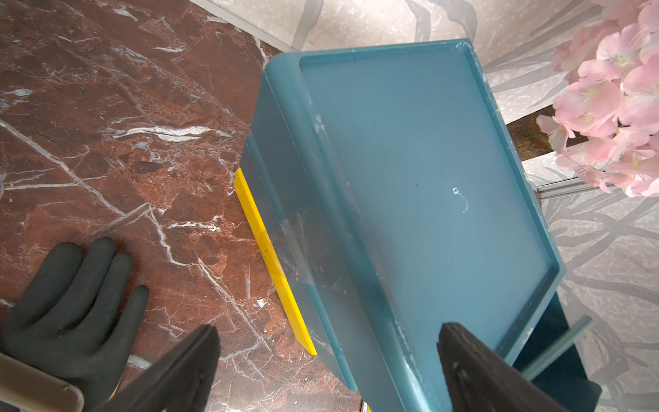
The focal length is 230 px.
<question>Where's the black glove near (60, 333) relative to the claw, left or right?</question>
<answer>left</answer>
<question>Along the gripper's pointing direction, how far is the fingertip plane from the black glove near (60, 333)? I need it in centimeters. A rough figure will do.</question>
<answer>7</answer>
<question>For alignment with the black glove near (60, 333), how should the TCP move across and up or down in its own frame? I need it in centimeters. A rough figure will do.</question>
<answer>left 23 and down 9</answer>
